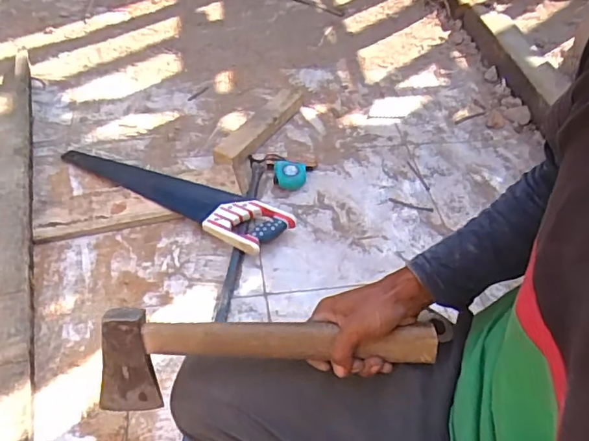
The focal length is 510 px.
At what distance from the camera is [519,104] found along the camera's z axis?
1.391 metres

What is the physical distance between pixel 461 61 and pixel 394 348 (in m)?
1.261

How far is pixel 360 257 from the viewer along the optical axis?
1.022m

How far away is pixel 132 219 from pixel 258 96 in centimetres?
52.4

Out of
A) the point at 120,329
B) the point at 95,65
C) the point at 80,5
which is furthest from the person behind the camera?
the point at 80,5

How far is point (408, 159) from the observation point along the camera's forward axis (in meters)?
1.236

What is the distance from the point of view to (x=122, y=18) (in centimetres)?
163.8

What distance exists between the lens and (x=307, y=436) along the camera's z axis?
1.742 feet

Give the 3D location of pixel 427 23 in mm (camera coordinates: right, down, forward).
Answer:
(435, -645, 1688)

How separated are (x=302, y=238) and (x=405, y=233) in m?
0.216

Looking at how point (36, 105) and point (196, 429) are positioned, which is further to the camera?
point (36, 105)

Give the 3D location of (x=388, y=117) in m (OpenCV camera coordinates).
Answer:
(0.249, -0.273, 1.357)

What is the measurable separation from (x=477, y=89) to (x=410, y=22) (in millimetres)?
408

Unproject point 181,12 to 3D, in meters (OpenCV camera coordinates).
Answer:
(-0.365, -0.675, 1.672)

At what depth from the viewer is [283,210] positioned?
1085 mm

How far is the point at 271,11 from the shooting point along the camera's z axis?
168.6 centimetres

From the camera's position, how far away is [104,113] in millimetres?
1282

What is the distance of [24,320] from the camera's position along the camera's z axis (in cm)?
82.3

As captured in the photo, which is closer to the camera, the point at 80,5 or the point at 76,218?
the point at 76,218

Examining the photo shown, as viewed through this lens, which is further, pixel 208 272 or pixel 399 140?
pixel 399 140

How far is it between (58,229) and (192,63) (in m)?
0.668

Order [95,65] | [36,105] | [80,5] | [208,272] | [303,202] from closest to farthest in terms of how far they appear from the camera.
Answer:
[208,272] < [303,202] < [36,105] < [95,65] < [80,5]

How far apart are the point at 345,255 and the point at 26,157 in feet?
2.277
